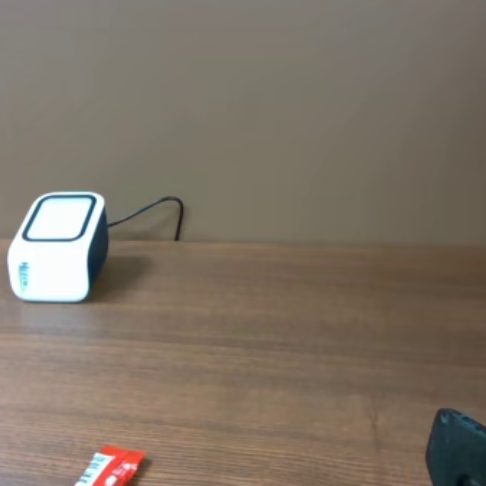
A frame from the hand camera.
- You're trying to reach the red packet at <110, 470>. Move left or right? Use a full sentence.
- Relative to the end effector, the red packet at <110, 470> falls on the left.
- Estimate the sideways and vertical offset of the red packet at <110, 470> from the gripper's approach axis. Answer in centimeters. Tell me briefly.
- Move 6 centimeters to the left and 18 centimeters down.
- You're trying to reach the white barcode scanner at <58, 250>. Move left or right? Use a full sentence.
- Relative to the end effector, the white barcode scanner at <58, 250> falls on the left.
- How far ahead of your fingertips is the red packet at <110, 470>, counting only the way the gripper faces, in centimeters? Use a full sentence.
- The gripper's remaining advance to be level with the red packet at <110, 470> is 14 centimeters.
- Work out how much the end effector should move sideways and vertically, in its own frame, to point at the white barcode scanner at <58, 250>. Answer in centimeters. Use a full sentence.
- The gripper should go 15 centimeters to the left and 13 centimeters down.
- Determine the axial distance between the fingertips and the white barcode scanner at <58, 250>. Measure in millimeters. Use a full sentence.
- In the gripper's forward direction, the gap from the tips to the white barcode scanner at <58, 250> measures 378 millimeters.
